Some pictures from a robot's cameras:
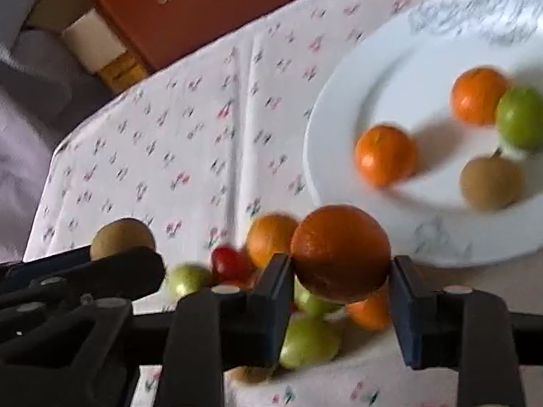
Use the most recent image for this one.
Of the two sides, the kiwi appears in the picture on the right.
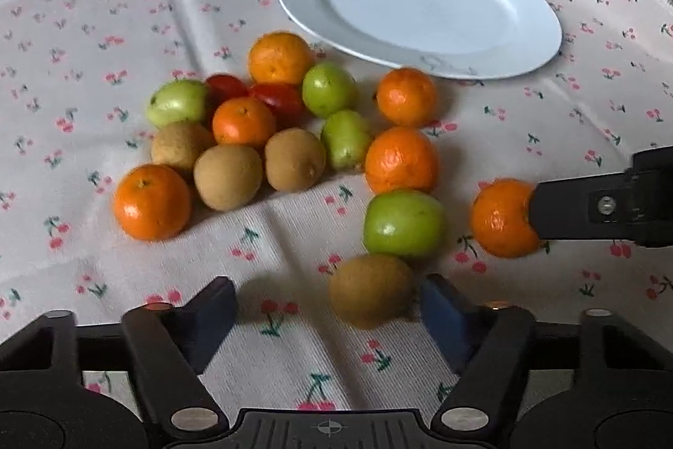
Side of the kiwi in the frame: left.
